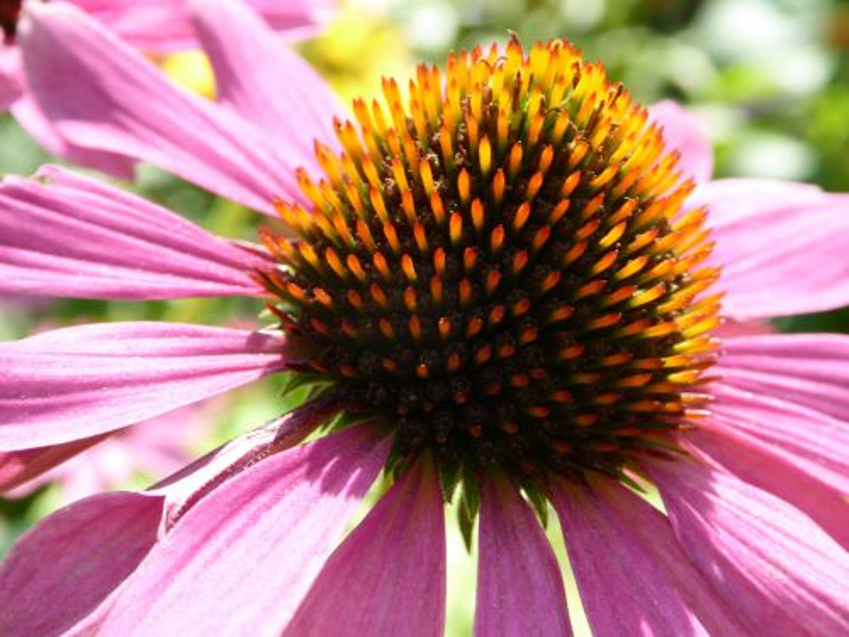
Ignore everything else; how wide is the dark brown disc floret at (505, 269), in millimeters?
Approximately 32 mm
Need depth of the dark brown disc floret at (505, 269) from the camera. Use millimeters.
Approximately 144 mm
